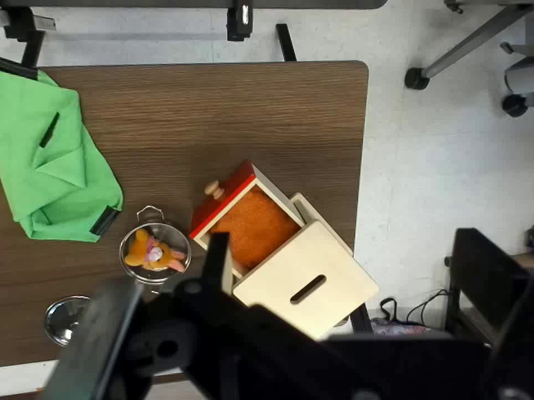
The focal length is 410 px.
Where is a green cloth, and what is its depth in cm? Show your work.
Pixel: (52, 171)
Endpoints: (17, 64), (80, 242)
Apparent size = √((80 − 17)² + (242 − 64)²) = 189 px
Actual size ≈ 23.9 cm
Distance = focal length × actual size ÷ apparent size = 410 × 23.9 ÷ 189 = 51.8 cm
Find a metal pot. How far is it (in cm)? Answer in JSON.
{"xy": [171, 236], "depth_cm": 58.6}
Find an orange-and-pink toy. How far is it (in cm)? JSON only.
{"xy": [147, 252], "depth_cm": 55.9}
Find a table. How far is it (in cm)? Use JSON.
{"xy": [169, 122], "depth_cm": 54.1}
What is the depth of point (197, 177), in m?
0.57
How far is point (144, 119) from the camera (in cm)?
53.5
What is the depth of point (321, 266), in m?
0.53
